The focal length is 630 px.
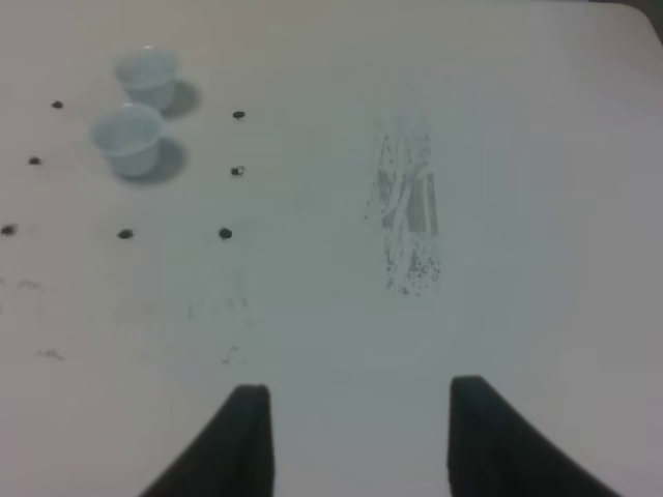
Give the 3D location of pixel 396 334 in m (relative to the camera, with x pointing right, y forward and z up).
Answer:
(0.042, 0.424, -0.057)

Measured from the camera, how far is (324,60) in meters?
0.611

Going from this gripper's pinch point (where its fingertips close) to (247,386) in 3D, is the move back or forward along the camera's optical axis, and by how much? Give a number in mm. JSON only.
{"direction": "forward", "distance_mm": 263}

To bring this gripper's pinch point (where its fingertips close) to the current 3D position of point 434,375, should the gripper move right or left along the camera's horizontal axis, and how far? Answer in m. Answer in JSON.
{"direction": "right", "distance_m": 0.062}

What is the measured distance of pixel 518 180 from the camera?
51.7cm

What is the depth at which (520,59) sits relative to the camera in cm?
61.9

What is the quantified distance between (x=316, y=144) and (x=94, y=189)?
0.182 m

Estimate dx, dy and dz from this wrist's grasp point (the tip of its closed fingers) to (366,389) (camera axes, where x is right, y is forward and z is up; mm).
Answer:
(18, 279, -59)

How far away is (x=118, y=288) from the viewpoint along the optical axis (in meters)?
0.442

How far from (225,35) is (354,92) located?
0.498 feet

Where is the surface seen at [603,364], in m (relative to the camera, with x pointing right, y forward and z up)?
(0.175, 0.415, -0.075)

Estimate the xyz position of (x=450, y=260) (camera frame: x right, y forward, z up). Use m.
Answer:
(0.085, 0.465, -0.008)

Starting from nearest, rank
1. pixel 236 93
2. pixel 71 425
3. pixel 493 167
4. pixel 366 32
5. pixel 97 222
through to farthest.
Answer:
1. pixel 71 425
2. pixel 97 222
3. pixel 493 167
4. pixel 236 93
5. pixel 366 32

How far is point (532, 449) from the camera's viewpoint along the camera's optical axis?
0.294ft

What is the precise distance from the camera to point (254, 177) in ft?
1.680

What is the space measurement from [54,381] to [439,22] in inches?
19.56

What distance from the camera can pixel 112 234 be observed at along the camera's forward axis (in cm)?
47.2

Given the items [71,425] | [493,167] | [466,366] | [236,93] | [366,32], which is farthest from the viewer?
[366,32]

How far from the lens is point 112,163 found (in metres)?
0.486

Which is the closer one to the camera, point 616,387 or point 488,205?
point 616,387

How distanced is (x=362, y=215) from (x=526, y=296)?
0.135 metres

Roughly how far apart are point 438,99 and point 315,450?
0.345m

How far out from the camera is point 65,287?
44.2cm

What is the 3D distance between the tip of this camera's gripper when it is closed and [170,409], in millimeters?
295

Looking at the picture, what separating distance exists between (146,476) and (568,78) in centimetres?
50.0

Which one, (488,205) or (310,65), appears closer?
(488,205)
